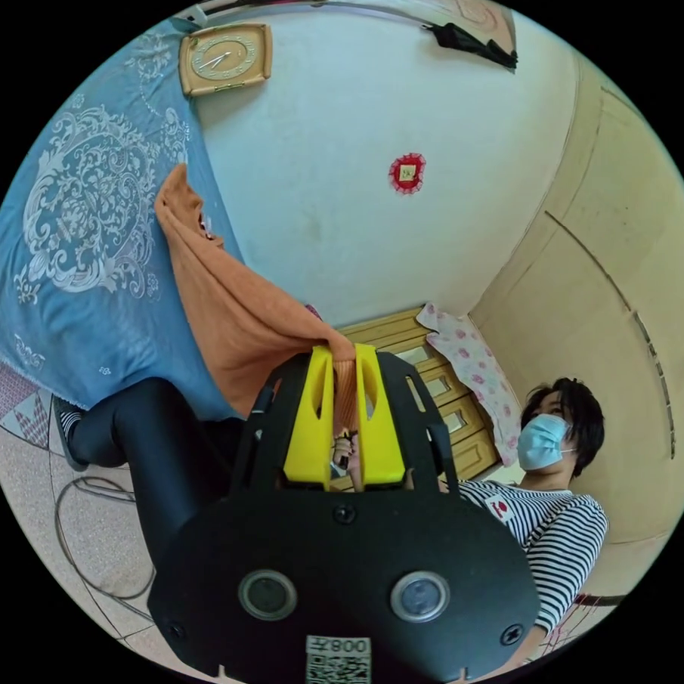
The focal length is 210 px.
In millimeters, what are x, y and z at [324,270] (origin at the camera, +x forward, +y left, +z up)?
(1860, 157, 649)

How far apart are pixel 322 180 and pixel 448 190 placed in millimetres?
1097

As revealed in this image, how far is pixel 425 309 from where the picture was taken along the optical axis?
108.77 inches

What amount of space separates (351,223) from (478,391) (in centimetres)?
216.2

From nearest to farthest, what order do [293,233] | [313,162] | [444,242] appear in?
[313,162], [293,233], [444,242]

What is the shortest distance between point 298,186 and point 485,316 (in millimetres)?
3485

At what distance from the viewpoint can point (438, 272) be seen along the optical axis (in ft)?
7.754

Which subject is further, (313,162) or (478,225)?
(478,225)

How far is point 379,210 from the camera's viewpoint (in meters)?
1.495

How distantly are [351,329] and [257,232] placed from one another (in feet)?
5.378

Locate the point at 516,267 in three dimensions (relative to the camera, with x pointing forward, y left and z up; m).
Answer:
(2.435, -2.607, 1.155)

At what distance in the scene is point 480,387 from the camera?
209.8 centimetres

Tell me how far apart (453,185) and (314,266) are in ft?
4.714

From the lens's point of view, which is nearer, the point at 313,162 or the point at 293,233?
the point at 313,162

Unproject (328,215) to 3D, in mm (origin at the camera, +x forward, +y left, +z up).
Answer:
(1419, 101, 933)

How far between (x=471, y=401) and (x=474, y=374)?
328 millimetres

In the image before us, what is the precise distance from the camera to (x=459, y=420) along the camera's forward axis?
6.918ft

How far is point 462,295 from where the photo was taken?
3.000 meters

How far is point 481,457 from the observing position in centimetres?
186.7

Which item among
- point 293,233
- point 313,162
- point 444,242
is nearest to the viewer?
point 313,162

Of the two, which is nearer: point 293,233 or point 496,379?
point 293,233

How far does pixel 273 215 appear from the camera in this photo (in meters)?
1.276

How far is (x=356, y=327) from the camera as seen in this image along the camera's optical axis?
8.809 ft
